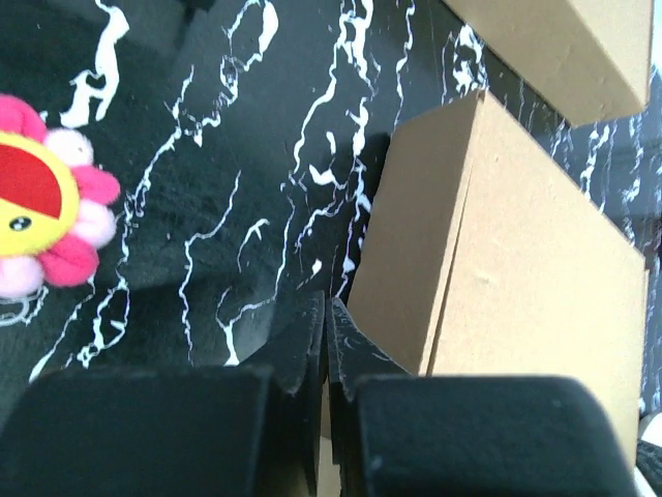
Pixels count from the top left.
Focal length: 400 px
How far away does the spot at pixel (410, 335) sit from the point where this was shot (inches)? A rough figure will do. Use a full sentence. The distance from the camera to the spot at pixel (410, 335) is 7in.
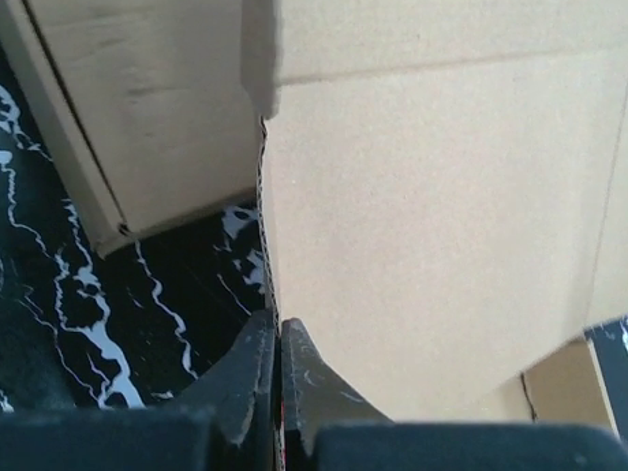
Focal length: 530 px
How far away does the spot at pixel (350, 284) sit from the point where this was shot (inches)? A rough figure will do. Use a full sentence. The distance from the camera to the spot at pixel (350, 284) is 8in.
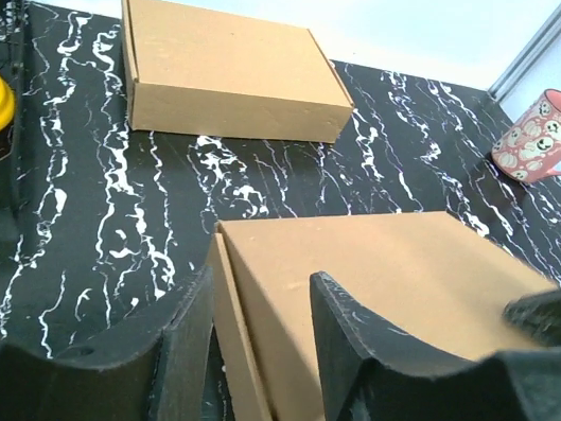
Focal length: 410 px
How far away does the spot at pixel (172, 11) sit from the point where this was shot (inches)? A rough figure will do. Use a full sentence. The distance from the camera to the spot at pixel (172, 11) is 20in.
